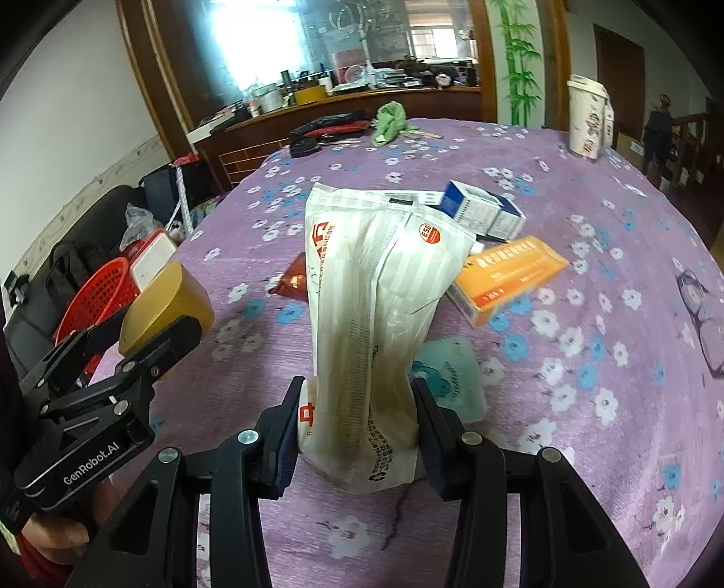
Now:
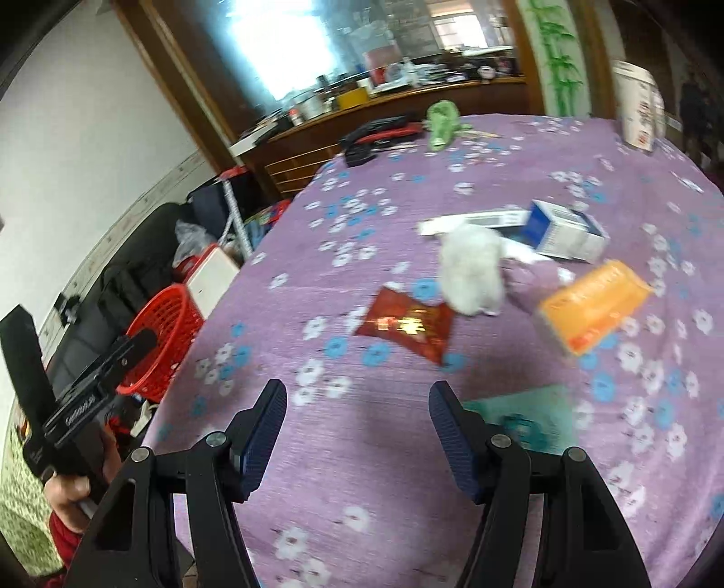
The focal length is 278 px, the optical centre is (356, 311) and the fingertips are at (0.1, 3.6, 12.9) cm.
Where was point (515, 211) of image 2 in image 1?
[433, 192]
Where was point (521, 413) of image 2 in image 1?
[419, 360]
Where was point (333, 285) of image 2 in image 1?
[259, 256]
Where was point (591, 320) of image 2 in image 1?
[498, 282]
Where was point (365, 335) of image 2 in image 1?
[282, 297]
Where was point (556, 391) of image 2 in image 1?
[459, 342]
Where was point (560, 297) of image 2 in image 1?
[466, 262]
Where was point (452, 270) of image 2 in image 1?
[363, 237]
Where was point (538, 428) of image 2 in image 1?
[438, 374]
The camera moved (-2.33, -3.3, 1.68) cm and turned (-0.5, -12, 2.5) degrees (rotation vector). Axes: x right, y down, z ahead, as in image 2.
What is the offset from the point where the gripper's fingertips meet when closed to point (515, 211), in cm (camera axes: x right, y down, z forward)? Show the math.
In image 1: (433, 192)
Lens distortion: too large to triangulate
Depth ≈ 20.8 cm
Right of the camera ≈ 14.2 cm
Down from the camera ≈ -9.0 cm
From the fingertips = (right, down, depth) − fingertips = (14.2, -9.0, 20.8) − (0.1, 3.6, 12.9) = (14.1, -12.6, 7.9) cm
Between the fingers? no
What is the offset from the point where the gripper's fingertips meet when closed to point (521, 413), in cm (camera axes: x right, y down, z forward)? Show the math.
In image 1: (419, 360)
Lens distortion: too large to triangulate
Depth ≈ 13.1 cm
Right of the camera ≈ 9.4 cm
Down from the camera ≈ 5.8 cm
From the fingertips = (right, down, depth) − fingertips = (9.4, 5.8, 13.1) − (0.1, 3.6, 12.9) = (9.3, 2.2, 0.2) cm
Between the fingers? no
